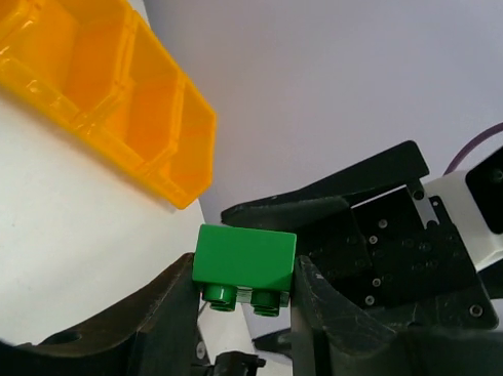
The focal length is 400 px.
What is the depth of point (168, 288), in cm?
10.6
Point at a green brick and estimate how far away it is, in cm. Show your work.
Pixel: (244, 257)
Opposite edges: (193, 264), (292, 276)
Apparent size = √((292 − 193)² + (276 − 264)²) = 100 px
Real size ≈ 3.1 cm
Depth = focal length × real size ÷ apparent size = 400 × 3.1 ÷ 100 = 12.4 cm
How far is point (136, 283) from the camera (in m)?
0.574
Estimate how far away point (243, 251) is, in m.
0.126
